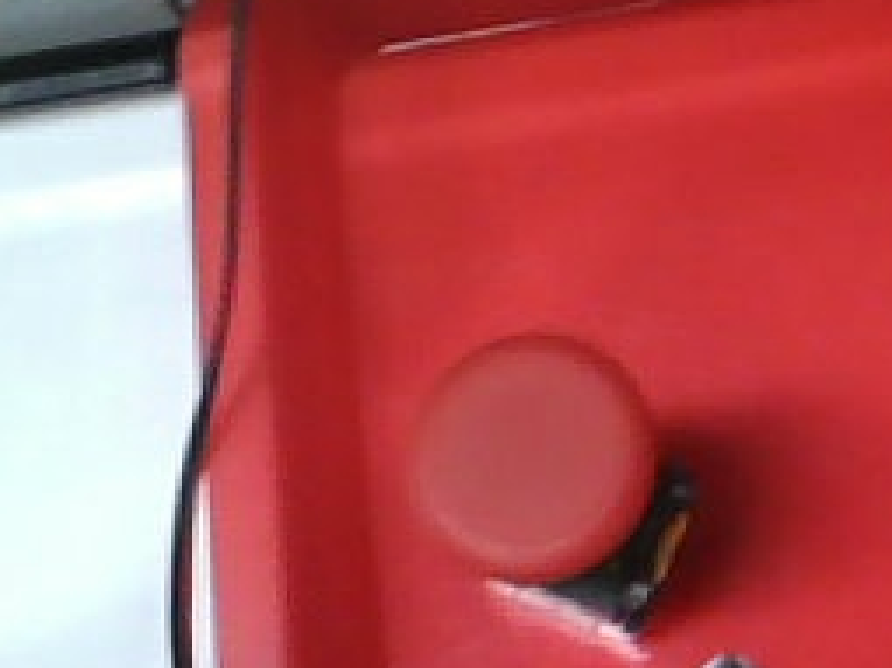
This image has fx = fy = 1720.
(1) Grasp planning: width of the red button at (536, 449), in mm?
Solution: 36 millimetres
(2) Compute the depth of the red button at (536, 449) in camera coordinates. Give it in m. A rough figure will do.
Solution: 0.26 metres
